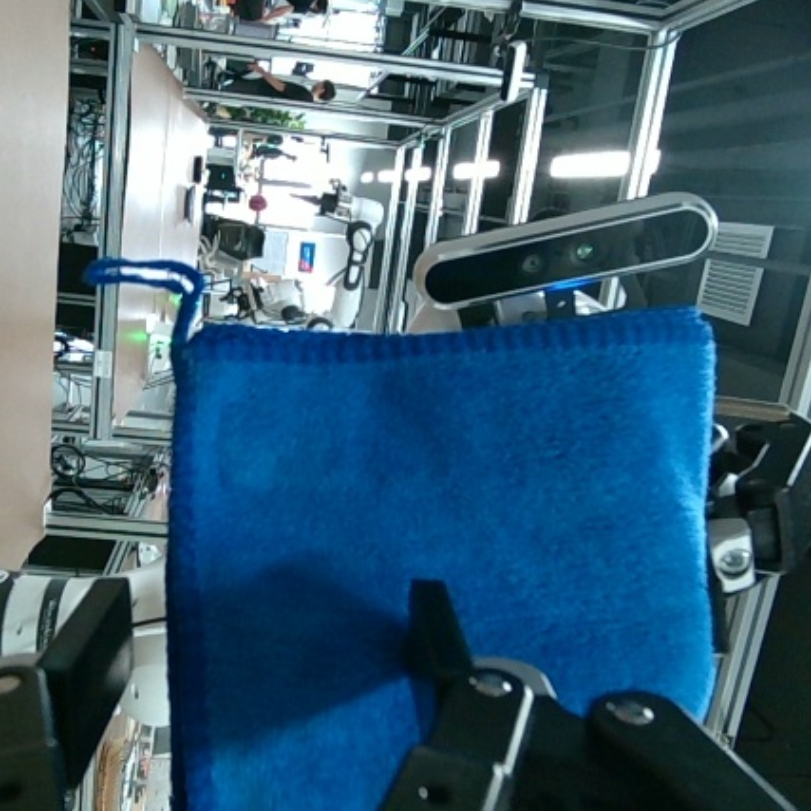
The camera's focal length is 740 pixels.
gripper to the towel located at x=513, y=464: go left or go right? For the towel located at x=513, y=464, it's right.
